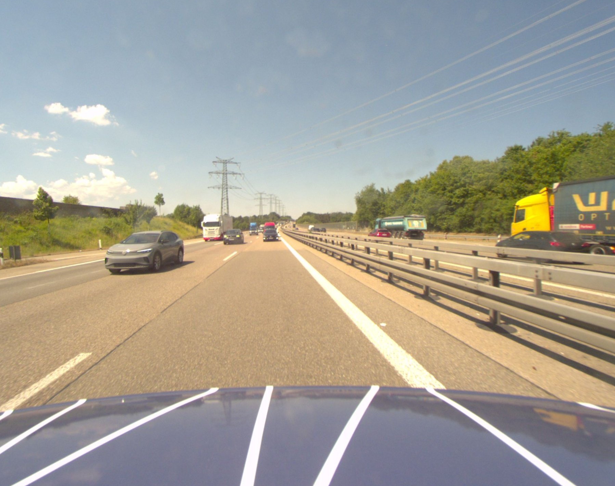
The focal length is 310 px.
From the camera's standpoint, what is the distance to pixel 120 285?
30.3 ft

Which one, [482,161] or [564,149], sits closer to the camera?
[564,149]

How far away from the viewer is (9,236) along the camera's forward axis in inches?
995

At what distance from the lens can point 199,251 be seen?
23.5 m

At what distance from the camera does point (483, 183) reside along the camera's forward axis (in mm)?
53112

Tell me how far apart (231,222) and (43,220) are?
2750cm

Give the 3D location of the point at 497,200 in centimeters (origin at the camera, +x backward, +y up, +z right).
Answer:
(-4977, 632, 2737)

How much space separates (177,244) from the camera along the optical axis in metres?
13.9

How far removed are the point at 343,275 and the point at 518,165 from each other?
158ft

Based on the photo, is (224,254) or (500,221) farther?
(500,221)

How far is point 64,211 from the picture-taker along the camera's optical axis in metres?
35.8

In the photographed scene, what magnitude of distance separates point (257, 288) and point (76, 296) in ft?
16.1

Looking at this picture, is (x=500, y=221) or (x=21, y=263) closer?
(x=21, y=263)

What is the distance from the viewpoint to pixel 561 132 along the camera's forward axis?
172 feet

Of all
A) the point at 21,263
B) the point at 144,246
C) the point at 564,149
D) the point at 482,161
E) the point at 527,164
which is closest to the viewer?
the point at 144,246

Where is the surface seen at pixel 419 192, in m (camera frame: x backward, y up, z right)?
(-71.02, 10.96, 23.44)

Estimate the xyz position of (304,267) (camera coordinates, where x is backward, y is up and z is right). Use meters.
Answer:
(-13.31, -1.03, -0.27)

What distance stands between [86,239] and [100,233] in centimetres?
416

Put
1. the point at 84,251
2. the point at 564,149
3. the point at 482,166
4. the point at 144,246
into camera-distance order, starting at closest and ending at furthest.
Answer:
1. the point at 144,246
2. the point at 84,251
3. the point at 564,149
4. the point at 482,166

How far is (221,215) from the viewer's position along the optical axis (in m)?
43.5

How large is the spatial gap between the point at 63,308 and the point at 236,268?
272 inches

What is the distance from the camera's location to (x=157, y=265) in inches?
451

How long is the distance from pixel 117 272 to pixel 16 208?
2995cm
